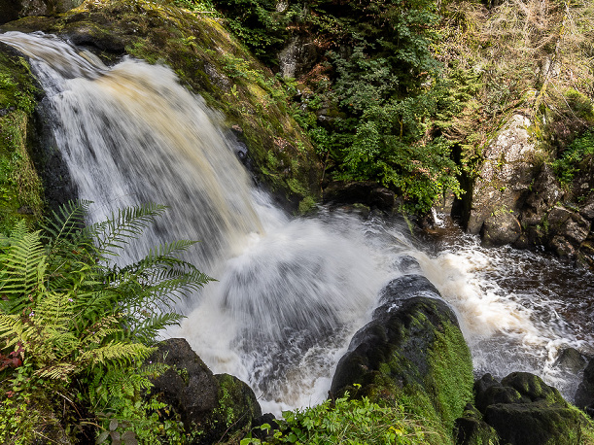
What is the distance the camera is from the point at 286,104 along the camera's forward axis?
9.28 metres

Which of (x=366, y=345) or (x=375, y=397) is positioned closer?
(x=375, y=397)

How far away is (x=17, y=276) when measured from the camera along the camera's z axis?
8.14ft

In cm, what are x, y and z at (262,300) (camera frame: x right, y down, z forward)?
(-55, 127, 543)

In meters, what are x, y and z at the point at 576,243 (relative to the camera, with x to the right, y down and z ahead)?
(6.98, 0.52, 8.44)

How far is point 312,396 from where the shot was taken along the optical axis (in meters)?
4.31

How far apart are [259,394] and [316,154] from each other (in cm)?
641

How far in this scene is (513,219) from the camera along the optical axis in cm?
877

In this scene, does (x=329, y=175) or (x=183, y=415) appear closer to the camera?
(x=183, y=415)

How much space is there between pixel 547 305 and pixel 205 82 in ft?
28.4

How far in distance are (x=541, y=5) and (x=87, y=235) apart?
41.0 ft

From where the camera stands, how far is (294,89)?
9865 millimetres

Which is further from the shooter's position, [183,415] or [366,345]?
[366,345]

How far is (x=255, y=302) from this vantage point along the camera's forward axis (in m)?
5.41

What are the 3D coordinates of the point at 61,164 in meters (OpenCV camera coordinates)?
(-3.27, -0.81, 4.63)

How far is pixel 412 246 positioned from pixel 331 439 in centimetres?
643

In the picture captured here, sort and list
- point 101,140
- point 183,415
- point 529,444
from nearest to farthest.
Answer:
point 183,415
point 529,444
point 101,140

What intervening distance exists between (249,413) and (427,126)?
29.4ft

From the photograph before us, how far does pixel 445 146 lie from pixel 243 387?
26.6 feet

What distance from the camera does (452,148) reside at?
32.1 feet

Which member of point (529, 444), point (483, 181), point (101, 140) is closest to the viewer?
point (529, 444)

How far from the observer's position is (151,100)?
20.2 ft

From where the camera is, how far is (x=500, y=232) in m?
8.71
